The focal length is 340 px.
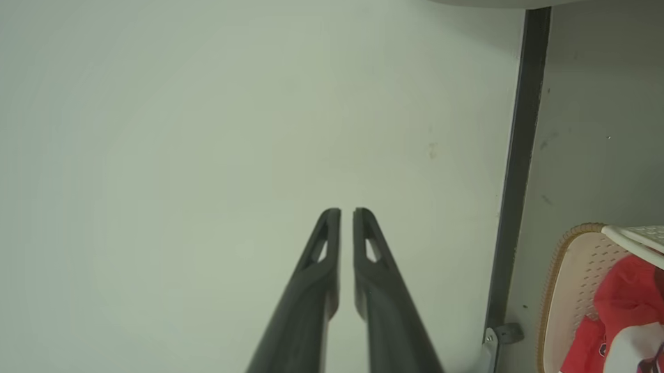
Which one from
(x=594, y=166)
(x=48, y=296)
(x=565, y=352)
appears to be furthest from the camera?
(x=48, y=296)

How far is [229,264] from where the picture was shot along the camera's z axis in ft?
2.14

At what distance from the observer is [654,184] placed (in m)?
0.41

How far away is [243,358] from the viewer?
73.6 cm

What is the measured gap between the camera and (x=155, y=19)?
0.50 m

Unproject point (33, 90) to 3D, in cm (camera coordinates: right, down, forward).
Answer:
(-42.2, -13.6, 50.7)

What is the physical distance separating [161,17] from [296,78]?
7.85 inches

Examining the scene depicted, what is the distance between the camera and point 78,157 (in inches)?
21.61

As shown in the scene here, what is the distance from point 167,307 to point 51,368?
0.27 metres

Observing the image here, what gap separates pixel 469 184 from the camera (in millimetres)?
653

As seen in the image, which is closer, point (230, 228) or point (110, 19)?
point (110, 19)

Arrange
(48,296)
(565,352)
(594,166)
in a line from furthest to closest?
(48,296), (594,166), (565,352)

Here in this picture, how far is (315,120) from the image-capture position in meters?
0.57

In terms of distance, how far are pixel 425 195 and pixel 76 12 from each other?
60.5 cm

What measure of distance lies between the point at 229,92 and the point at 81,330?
53.4 cm

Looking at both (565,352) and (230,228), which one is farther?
(230,228)

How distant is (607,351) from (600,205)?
245 mm

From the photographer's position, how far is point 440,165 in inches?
24.87

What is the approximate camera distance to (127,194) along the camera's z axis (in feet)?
1.90

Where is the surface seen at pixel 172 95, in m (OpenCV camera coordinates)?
(-0.238, -0.136, 0.538)

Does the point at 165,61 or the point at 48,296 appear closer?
the point at 165,61

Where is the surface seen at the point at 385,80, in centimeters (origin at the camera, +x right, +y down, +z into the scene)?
(8.9, -17.5, 56.5)

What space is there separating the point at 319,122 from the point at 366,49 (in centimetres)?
13.7
